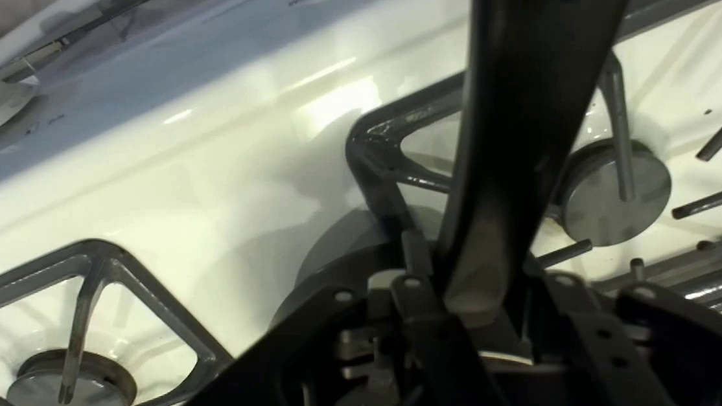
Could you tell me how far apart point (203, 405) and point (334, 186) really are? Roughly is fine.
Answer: approx 190 mm
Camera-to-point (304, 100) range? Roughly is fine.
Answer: 239 mm.
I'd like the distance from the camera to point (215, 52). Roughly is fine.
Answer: The camera is 253 mm from point (215, 52).
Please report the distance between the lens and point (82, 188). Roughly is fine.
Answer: Somewhere near 258 mm.
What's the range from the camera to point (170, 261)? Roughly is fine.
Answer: About 293 mm.
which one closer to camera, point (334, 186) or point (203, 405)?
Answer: That would be point (203, 405).
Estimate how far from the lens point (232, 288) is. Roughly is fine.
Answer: I'd estimate 310 mm.
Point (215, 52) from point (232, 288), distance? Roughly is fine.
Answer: Estimated: 146 mm.
